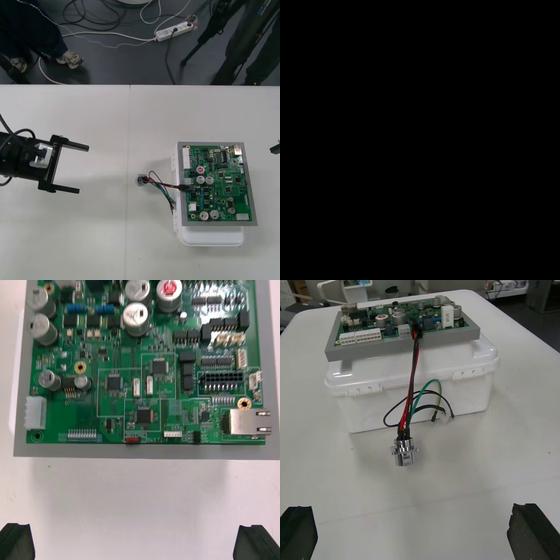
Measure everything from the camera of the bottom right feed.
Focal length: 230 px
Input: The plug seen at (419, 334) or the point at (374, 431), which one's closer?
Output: plug seen at (419, 334)
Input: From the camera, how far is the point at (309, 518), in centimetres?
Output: 9.8
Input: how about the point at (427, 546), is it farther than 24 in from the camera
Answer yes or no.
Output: no
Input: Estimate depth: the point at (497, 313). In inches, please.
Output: 29.4
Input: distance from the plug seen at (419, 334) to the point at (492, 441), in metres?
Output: 0.190
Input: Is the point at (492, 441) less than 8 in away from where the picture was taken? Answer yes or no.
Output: no
